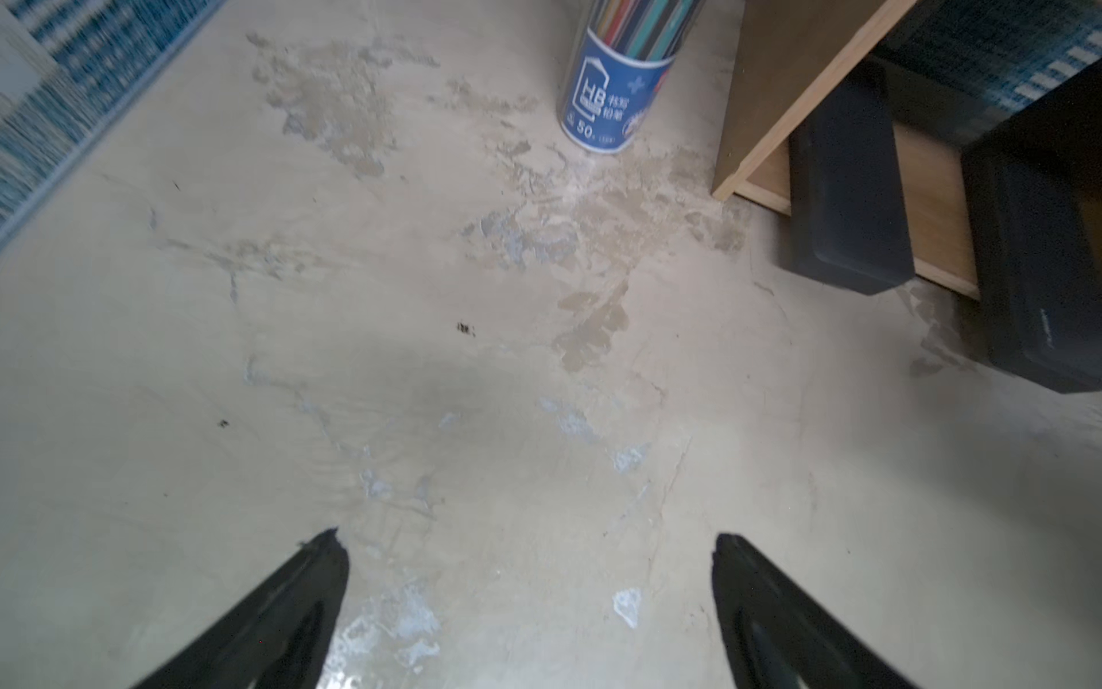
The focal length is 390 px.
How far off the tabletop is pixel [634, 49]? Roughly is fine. 8 cm.
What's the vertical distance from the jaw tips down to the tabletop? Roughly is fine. 12 cm.
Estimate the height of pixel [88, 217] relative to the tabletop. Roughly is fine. 0 cm.
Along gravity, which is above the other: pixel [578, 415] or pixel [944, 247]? Pixel [944, 247].
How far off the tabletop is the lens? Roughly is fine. 23 cm.
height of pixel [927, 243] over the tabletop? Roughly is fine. 2 cm.
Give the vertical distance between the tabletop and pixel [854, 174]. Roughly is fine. 5 cm.
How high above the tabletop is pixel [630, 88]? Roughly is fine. 6 cm.
